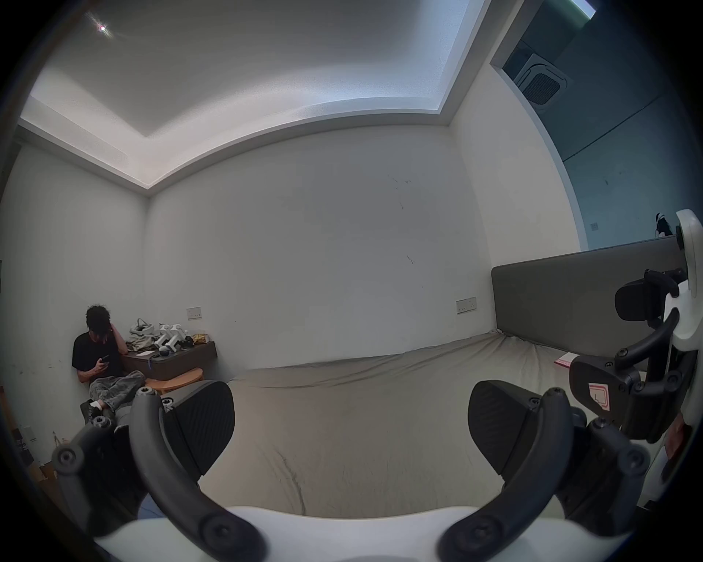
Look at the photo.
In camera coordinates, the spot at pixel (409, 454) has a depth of 0.47 m.
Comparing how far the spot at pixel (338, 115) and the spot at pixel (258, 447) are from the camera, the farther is the spot at pixel (338, 115).
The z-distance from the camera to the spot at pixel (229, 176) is 1.48 m.
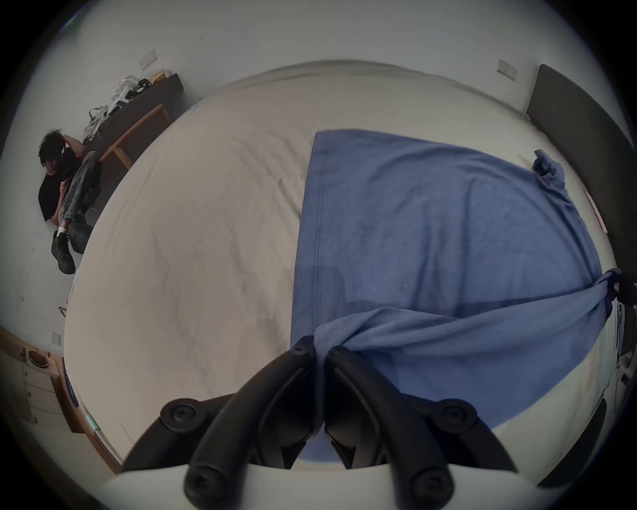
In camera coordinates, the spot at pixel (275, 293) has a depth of 0.15 m.
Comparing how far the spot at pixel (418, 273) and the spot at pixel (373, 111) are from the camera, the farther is the spot at pixel (373, 111).
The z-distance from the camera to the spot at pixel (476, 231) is 0.16 m.
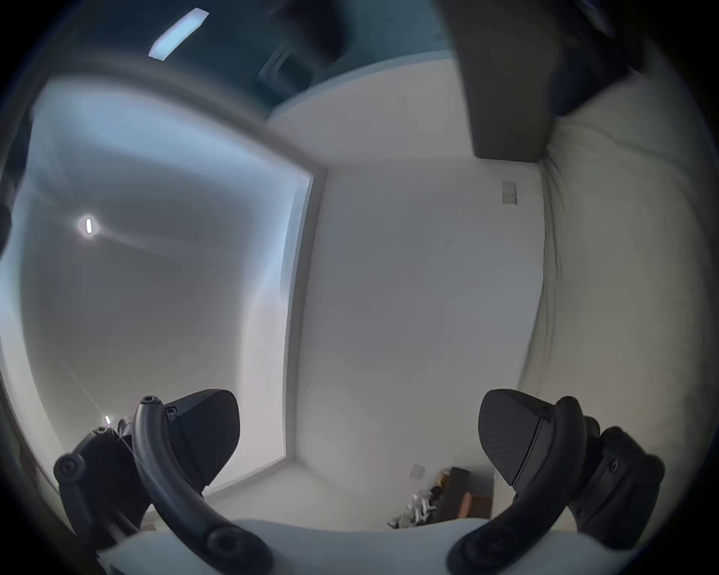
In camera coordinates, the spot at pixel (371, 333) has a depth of 1.61 m.
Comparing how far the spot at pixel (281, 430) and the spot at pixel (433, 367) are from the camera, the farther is the spot at pixel (281, 430).
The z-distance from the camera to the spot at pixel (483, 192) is 1.18 m.
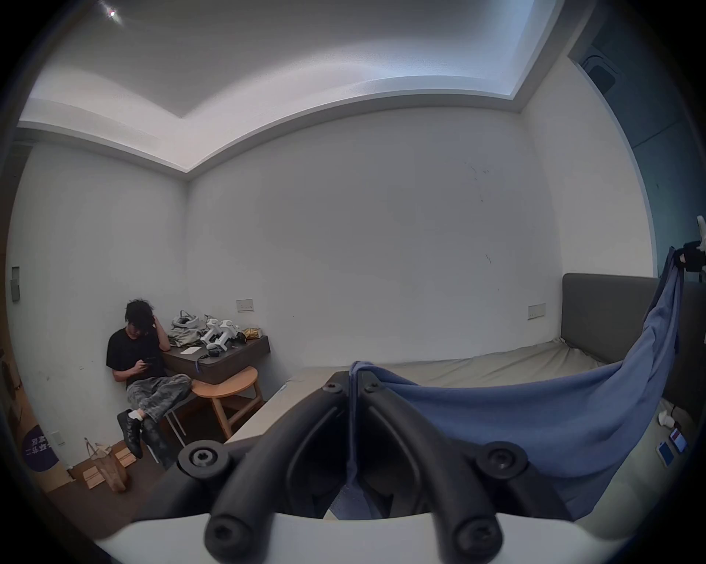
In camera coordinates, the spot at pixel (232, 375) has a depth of 1.08 m.
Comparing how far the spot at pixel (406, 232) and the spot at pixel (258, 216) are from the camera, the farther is the spot at pixel (258, 216).
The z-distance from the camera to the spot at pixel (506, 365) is 0.98 m.
